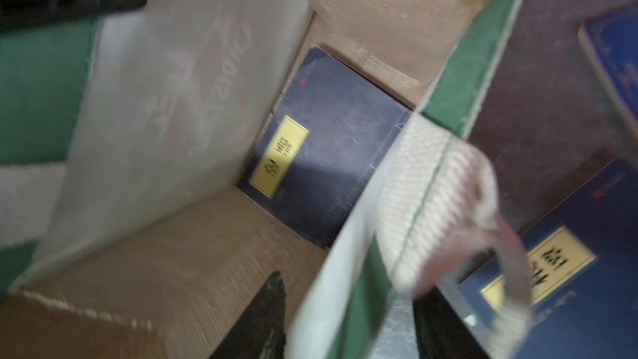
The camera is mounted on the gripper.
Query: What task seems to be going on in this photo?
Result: Items seem to be getting packed into or taken out of an open bag.
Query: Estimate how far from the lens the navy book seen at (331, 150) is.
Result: Approximately 27.7 centimetres
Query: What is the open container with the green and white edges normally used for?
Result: It is normally used for carrying or storing things.
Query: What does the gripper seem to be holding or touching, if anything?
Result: A green and white strap or bag edge
